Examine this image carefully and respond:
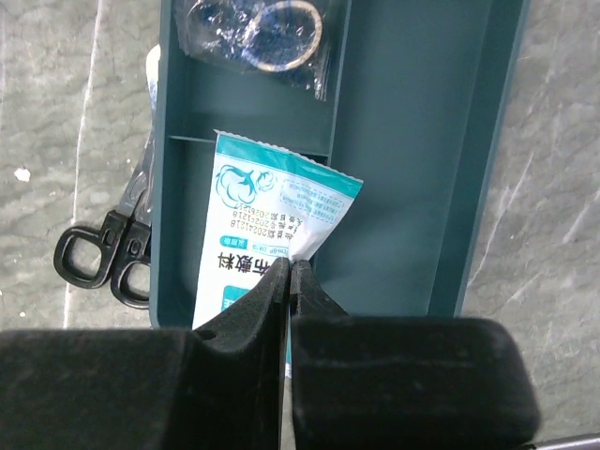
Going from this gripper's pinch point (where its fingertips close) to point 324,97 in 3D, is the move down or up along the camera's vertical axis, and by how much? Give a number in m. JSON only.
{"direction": "up", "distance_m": 0.078}

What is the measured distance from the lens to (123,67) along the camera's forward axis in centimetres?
18.2

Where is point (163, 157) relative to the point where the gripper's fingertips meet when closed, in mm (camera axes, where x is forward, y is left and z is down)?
(14, 61, -46)

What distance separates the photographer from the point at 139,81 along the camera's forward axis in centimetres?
18.3

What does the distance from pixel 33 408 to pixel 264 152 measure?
0.381ft

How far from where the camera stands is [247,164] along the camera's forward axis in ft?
0.46

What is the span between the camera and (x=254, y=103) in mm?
187

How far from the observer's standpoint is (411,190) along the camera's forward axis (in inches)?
7.89

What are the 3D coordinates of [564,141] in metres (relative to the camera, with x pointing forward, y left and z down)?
(0.201, -0.142, -0.045)

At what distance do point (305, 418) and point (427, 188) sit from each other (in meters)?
0.19

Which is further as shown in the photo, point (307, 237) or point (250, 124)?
point (250, 124)

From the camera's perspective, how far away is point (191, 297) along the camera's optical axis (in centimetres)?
20.6

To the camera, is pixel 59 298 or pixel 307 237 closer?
pixel 307 237

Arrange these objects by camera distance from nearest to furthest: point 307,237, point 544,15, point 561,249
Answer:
point 307,237 → point 544,15 → point 561,249

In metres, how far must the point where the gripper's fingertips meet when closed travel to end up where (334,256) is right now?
0.06

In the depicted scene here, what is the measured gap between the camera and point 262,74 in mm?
184

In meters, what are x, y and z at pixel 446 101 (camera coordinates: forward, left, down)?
(0.192, -0.073, -0.063)

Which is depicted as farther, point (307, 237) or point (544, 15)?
point (544, 15)

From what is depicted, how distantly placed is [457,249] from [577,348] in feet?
0.39

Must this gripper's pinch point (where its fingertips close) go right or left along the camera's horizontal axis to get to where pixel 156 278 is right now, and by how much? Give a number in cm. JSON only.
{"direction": "left", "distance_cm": 6.9}

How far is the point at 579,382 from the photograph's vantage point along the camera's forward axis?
0.772ft

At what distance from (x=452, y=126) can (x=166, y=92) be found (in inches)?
5.60

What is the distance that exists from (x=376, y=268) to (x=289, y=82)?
0.362 feet

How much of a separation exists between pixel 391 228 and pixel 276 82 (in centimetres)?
9.8

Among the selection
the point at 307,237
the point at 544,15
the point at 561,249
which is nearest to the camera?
the point at 307,237

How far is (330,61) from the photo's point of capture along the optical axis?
0.18m

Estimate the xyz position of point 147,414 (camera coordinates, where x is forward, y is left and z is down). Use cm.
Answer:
(2.9, 1.3, 1.5)
